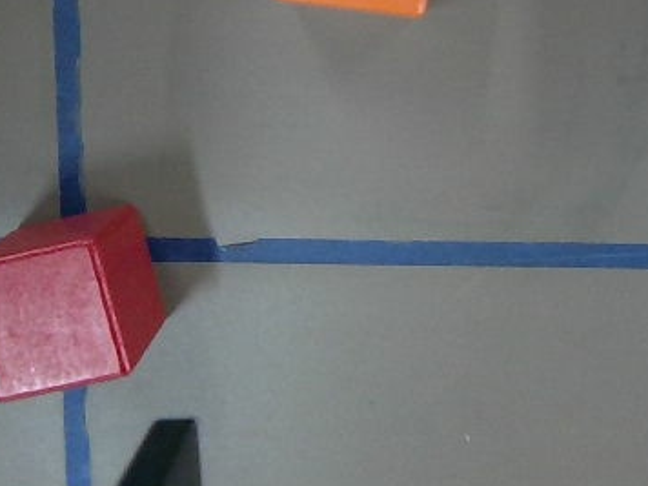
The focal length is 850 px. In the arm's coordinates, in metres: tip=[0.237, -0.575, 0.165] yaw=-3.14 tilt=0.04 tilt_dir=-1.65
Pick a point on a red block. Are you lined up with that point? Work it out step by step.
Red block: at (62, 299)
Where the gripper would land: (419, 244)
Error right in the picture ≈ -0.119 m
Error up in the picture ≈ -0.005 m
Picture right, in the arm's axes = (cos(yaw), sin(yaw)) = (cos(-3.14), sin(-3.14)) = (-1.000, -0.002)
Picture up, in the arm's axes = (-sin(yaw), cos(yaw)) = (0.002, -1.000)
Move = error right × picture right + error up × picture up = -0.119 × (-1.000, -0.002) + (-0.005) × (0.002, -1.000) = (0.119, 0.005) m
Goal = tip + move = (0.237, -0.575) + (0.119, 0.005) = (0.356, -0.570) m
Distance to move = √(0.119² + 0.005²) = 0.119 m
Lined up (within 0.02 m)? 0.119 ≥ 0.02, so no
